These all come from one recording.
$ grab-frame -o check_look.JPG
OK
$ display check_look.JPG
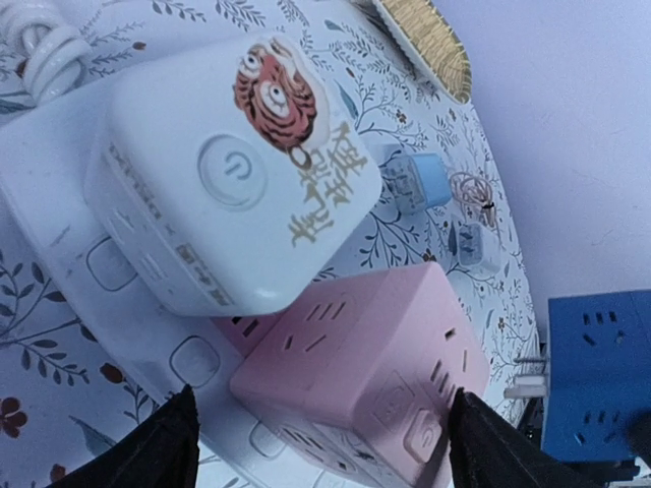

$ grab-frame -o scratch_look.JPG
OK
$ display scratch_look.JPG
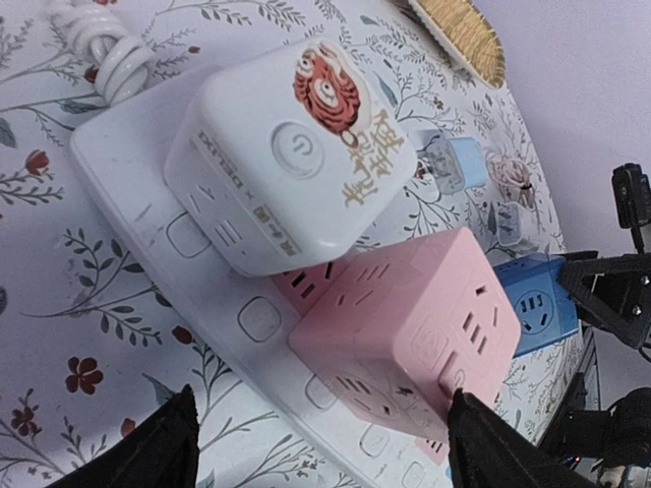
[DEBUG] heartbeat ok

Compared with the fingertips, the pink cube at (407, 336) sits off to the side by 0.023 metres to the right.
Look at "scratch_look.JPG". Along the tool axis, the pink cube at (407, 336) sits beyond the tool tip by 0.008 metres.
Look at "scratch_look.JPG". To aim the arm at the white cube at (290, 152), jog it 0.008 metres to the left and 0.071 metres up.
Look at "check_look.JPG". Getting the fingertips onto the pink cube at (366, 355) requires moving 0.011 metres to the right, 0.025 metres up and 0.000 metres forward.
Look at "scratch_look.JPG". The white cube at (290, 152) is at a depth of 0.079 metres.
